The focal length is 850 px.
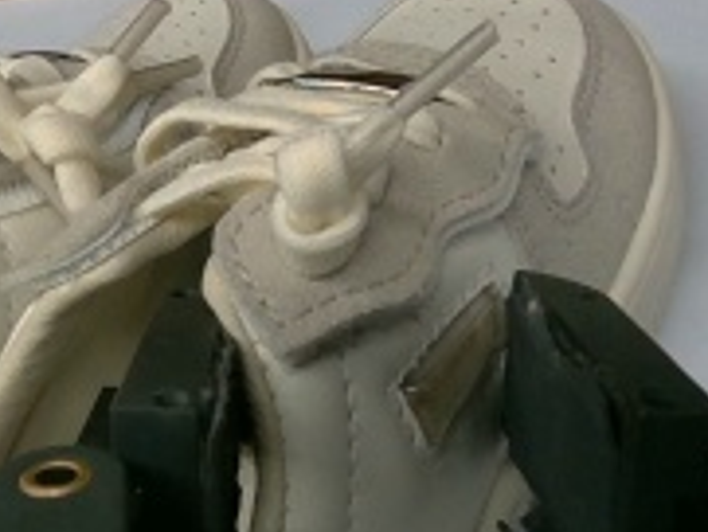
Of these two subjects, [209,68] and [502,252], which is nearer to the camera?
[502,252]

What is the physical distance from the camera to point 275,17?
0.184 meters

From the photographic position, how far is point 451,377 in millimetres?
92

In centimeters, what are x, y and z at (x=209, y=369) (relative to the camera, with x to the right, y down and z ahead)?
(-1.3, 0.9, 7.7)

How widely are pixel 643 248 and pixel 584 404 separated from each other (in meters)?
0.052

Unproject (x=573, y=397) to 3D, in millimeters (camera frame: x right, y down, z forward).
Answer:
(20, 12, 80)

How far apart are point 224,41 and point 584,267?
94 millimetres

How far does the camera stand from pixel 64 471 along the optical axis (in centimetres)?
6.8

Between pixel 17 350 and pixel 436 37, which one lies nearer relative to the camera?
pixel 17 350

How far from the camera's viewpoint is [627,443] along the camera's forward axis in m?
0.070

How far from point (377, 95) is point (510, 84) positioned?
28 mm

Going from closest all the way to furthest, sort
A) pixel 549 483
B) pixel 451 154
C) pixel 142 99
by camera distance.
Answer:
pixel 549 483 → pixel 451 154 → pixel 142 99

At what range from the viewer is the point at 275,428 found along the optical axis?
3.20 inches

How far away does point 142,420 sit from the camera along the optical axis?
69 millimetres

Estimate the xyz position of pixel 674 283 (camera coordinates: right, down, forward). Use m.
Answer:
(0.054, 0.003, 0.147)

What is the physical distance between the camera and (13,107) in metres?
0.120

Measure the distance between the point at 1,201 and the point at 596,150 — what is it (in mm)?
86

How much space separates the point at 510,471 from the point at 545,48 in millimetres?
75

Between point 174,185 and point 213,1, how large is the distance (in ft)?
0.302

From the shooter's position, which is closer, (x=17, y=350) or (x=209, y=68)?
(x=17, y=350)

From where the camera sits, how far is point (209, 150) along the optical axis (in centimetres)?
11.4

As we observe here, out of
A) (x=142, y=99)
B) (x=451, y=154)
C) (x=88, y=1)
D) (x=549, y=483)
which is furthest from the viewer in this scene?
(x=88, y=1)

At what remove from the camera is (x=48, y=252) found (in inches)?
4.23
